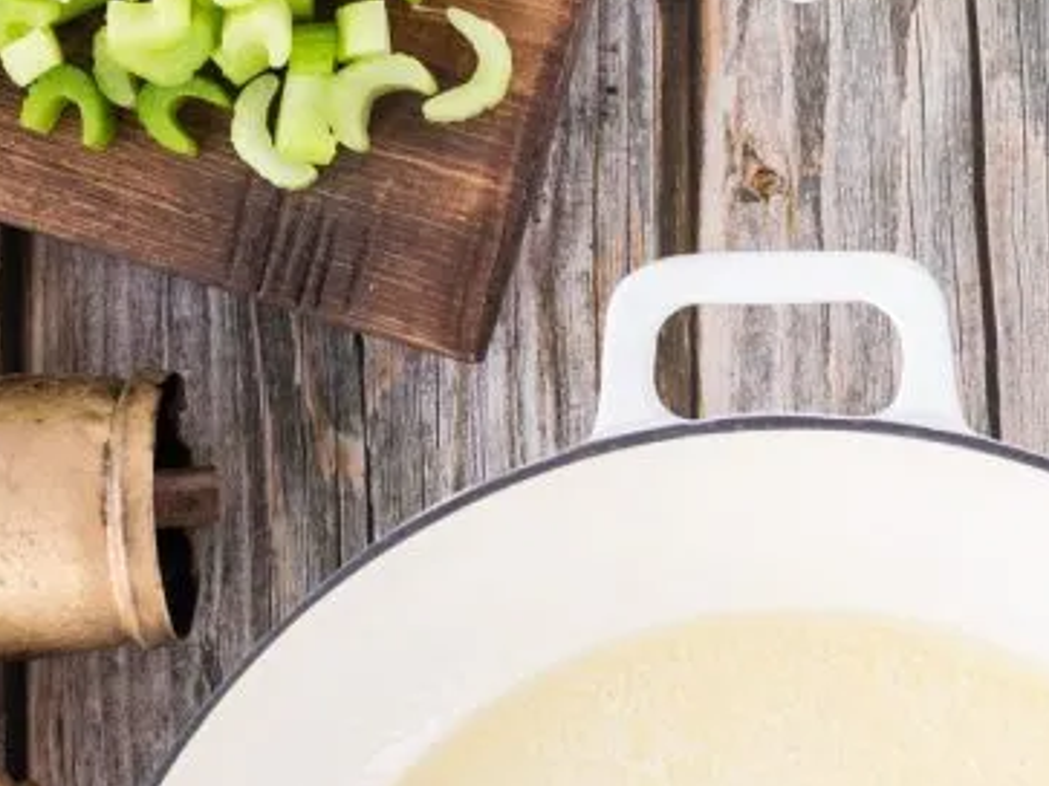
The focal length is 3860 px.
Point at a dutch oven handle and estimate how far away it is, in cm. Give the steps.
Pixel: (775, 290)
Edges: (608, 327), (949, 322)
Size in the image = sqrt((949 - 608)^2 + (327 - 322)^2) = 341 px
Physical size: about 6.3 cm
Distance from the camera = focal length * physical size / size in the image = 3860 * 6.3 / 341 = 71.3 cm
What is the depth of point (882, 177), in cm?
75.9
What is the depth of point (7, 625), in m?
0.716
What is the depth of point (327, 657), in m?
0.731
